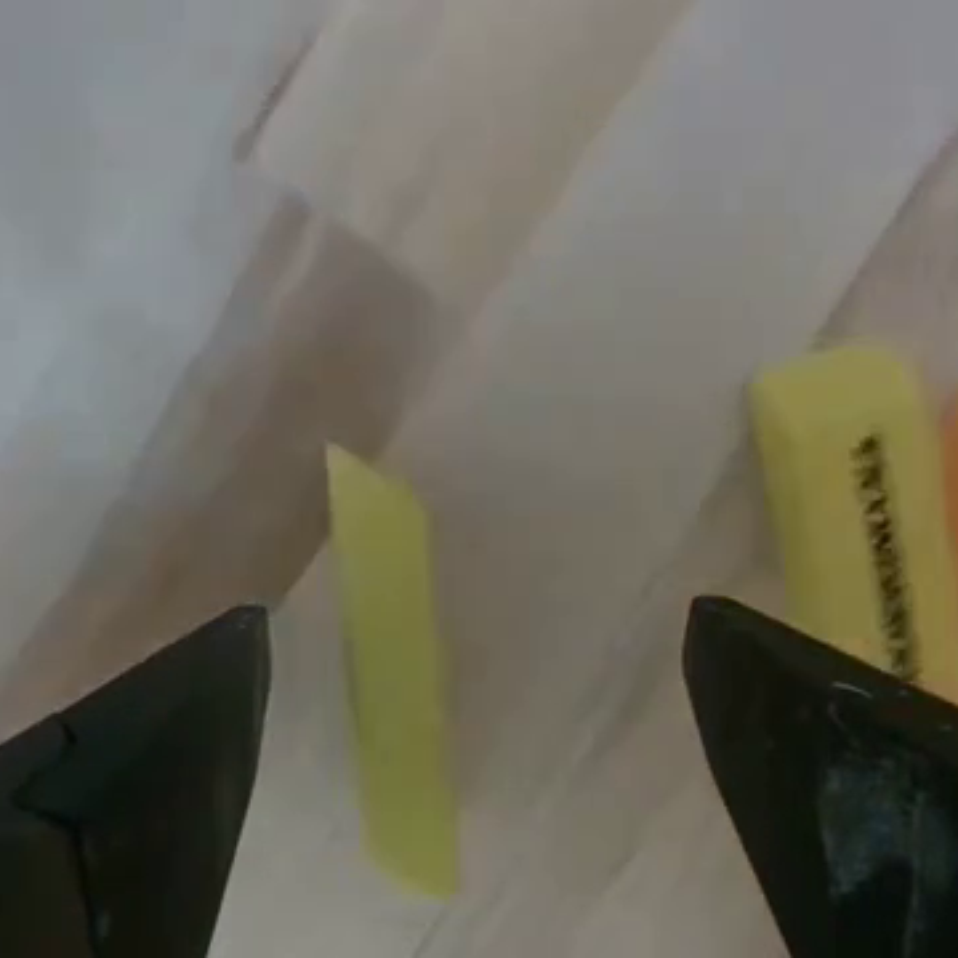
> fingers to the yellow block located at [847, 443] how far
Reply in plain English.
5.9 cm away.
